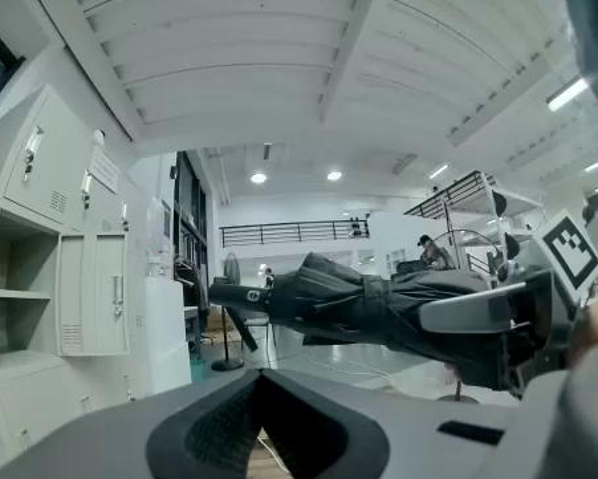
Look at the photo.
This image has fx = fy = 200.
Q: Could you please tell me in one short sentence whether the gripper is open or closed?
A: The gripper looks closed, with its fingertips meeting.
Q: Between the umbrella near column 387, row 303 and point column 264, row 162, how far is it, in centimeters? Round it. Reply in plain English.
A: Best guess: 596 cm.
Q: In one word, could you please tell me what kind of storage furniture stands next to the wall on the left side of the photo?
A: Lockers
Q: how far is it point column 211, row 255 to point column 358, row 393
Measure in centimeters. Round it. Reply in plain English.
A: They're about 619 cm apart.
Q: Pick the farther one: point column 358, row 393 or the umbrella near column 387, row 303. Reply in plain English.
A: Probably the umbrella near column 387, row 303.
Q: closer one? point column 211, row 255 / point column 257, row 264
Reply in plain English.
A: Closer: point column 211, row 255
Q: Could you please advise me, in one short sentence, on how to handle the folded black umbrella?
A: Please grip it gently around its folded middle so that the fabric and ribs are not damaged.
